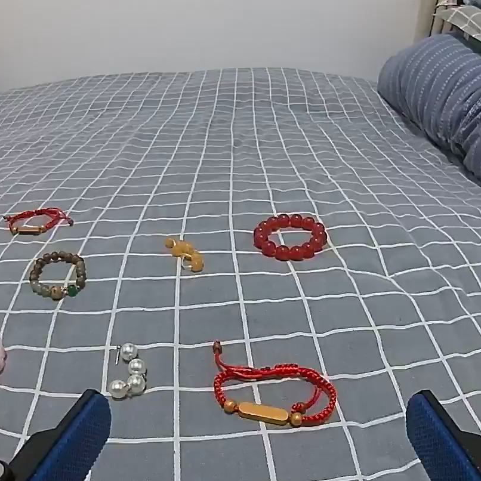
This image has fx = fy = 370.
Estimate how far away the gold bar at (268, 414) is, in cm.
21.2
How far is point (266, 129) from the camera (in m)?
0.72
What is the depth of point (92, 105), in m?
0.83
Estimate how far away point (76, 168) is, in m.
0.52
